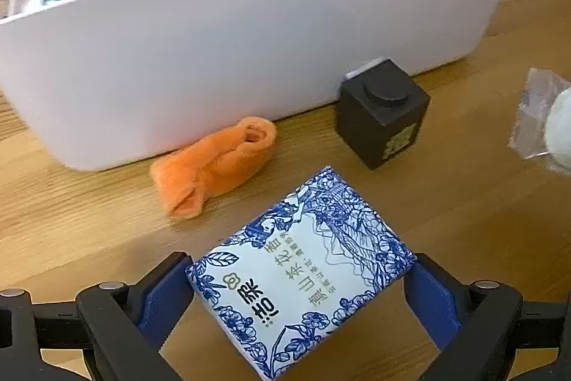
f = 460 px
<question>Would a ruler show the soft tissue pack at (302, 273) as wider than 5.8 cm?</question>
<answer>no</answer>
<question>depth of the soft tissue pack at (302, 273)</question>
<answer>13.1 cm</answer>
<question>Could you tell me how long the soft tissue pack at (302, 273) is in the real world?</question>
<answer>5.8 cm</answer>
